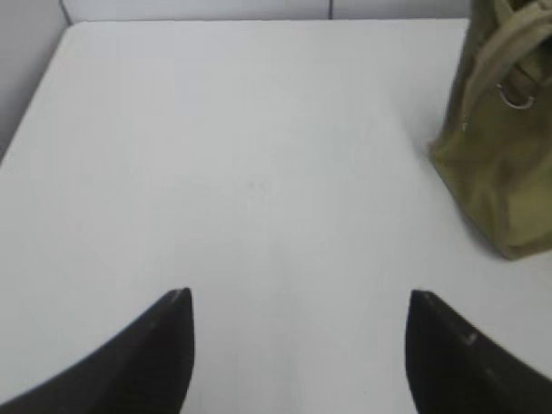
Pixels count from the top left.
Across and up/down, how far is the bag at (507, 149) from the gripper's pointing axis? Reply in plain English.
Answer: Move the gripper 0.19 m to the right and 0.03 m down.
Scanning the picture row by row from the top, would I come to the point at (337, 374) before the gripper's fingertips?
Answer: No.
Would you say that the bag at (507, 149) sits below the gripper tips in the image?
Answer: No.
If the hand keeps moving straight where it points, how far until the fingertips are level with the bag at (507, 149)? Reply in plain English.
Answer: 0.29 m ahead.
